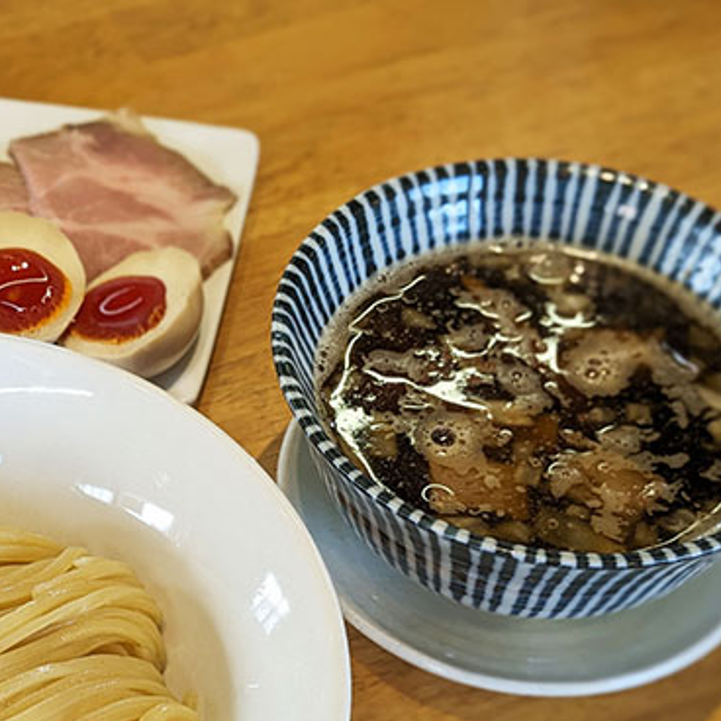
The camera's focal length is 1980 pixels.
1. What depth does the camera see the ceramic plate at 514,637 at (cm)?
That's 58.8 cm.
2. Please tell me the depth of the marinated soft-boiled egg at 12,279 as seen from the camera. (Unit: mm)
Roughly 632 mm.
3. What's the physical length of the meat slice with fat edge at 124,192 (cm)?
Roughly 8.2 cm.
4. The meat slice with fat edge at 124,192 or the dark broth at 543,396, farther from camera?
The meat slice with fat edge.
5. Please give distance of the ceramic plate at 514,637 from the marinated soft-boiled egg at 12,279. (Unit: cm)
Roughly 19.3 cm in a straight line.
